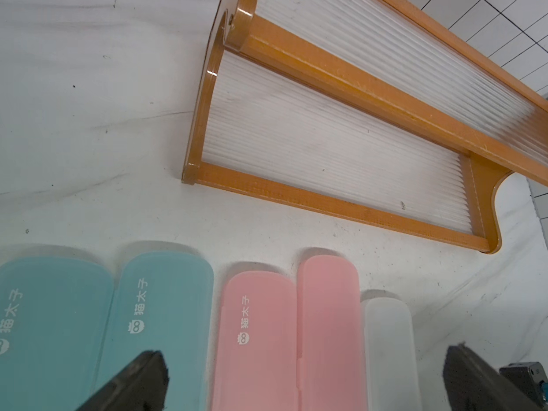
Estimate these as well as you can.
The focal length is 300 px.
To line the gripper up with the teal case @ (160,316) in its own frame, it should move 10.6 cm to the left and 10.1 cm down.
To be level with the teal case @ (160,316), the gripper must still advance 10.6 cm.
